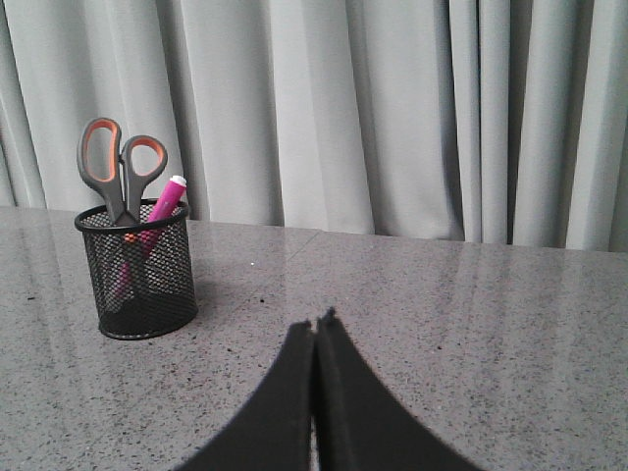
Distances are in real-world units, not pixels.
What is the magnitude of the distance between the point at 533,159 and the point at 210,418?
0.475 meters

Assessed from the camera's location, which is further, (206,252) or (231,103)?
(231,103)

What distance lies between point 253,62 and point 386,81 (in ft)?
0.604

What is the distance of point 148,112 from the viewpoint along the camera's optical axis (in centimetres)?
69.3

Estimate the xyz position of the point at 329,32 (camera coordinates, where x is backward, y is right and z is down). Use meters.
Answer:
(-0.589, 0.014, -0.235)

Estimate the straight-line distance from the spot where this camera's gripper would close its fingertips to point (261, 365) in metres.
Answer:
0.247

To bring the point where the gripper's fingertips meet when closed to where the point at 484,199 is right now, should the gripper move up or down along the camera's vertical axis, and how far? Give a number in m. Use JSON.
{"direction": "up", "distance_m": 0.064}

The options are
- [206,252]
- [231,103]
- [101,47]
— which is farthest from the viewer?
[101,47]

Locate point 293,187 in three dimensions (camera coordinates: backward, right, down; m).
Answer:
(-0.672, -0.033, -0.053)

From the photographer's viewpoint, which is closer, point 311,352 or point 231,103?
point 311,352

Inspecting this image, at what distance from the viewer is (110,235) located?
0.379 metres

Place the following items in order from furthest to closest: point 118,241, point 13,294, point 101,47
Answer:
point 101,47, point 13,294, point 118,241

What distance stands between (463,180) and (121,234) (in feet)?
1.350

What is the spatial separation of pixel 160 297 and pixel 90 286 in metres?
0.142

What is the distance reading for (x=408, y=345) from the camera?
0.374m

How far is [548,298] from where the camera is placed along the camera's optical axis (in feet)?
1.464

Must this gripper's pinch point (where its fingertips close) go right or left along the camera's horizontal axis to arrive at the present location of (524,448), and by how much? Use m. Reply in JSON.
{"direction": "right", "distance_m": 0.113}

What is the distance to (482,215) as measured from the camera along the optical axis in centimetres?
61.3

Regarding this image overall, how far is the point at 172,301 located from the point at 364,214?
0.320 m

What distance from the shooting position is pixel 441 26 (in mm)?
575

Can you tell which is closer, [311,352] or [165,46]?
[311,352]

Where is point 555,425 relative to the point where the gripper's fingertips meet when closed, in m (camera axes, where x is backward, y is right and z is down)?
(-0.167, 0.139, 0.085)

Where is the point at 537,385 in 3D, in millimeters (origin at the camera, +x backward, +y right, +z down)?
(-322, 146, 106)

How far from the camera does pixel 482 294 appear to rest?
45.8 centimetres

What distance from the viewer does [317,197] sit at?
661mm

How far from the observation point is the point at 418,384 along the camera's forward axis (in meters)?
0.326

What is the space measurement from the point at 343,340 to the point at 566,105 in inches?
22.24
